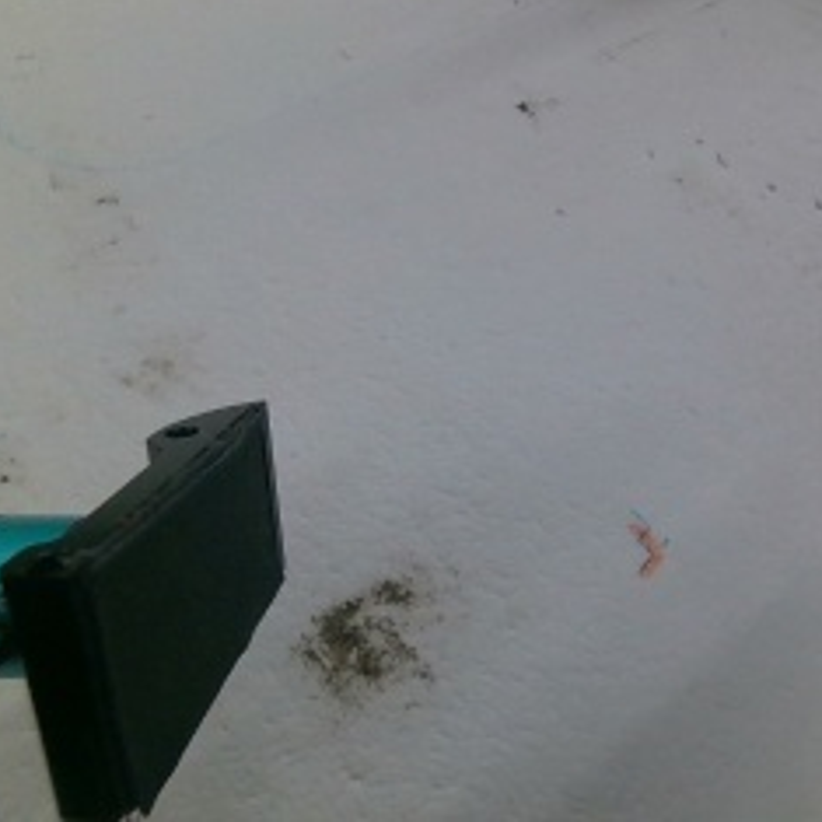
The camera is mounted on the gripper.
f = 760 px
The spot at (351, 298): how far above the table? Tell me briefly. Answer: It's 0.000 meters up.
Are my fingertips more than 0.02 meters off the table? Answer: yes
